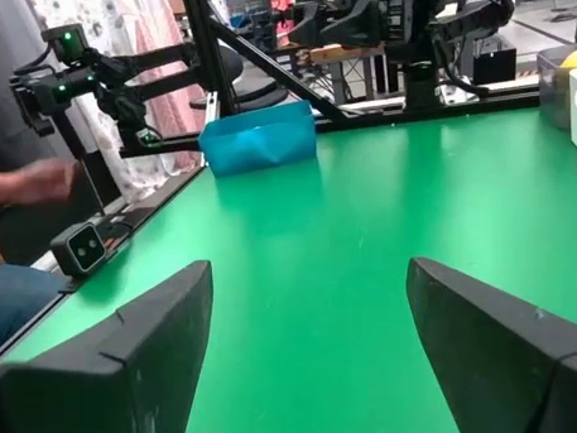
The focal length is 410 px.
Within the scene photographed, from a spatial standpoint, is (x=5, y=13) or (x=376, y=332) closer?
(x=376, y=332)

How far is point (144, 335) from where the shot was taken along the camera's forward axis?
0.217 feet

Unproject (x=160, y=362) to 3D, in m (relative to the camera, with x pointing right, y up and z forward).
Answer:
(-0.023, -0.026, 0.072)

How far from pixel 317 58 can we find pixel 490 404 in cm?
209.7

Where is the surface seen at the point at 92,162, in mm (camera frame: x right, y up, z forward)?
(-1385, 384, 2806)

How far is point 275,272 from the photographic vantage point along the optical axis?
0.398m

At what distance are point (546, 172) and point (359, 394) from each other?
0.348 meters

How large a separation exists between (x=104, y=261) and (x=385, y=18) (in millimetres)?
456

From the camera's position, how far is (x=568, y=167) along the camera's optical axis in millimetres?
460

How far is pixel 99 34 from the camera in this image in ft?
9.172

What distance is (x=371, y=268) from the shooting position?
372 mm

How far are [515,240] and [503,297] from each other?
32.5cm

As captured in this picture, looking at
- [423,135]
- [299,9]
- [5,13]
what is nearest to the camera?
[299,9]

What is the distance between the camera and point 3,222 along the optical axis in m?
2.188

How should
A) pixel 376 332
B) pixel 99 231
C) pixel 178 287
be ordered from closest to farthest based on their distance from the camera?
pixel 178 287 → pixel 376 332 → pixel 99 231

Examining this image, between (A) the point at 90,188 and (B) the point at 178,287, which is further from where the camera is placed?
(A) the point at 90,188

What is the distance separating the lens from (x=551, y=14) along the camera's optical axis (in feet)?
15.030

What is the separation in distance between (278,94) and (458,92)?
1.997 metres

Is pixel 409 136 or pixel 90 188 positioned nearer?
pixel 409 136

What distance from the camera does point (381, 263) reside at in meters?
0.377

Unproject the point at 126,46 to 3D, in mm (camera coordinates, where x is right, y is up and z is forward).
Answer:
(-1242, 1310, 3043)

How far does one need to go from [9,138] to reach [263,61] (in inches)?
88.01

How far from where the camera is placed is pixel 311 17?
1.810ft
